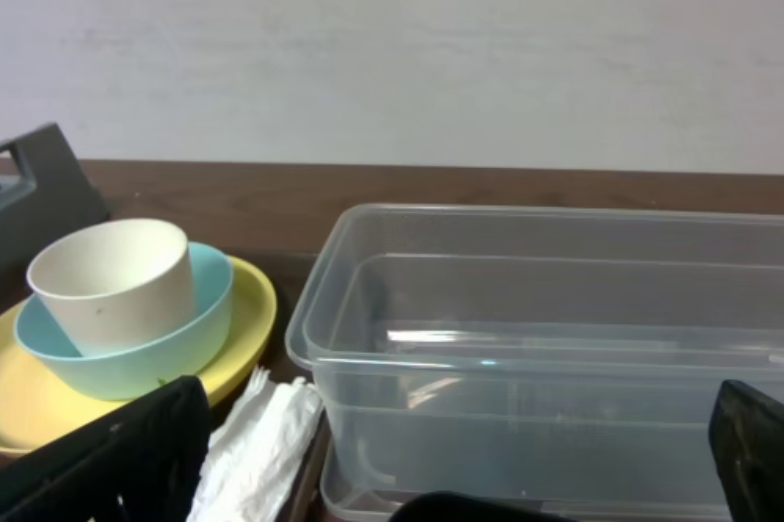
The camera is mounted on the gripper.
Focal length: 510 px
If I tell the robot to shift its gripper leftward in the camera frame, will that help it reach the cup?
yes

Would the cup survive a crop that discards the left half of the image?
no

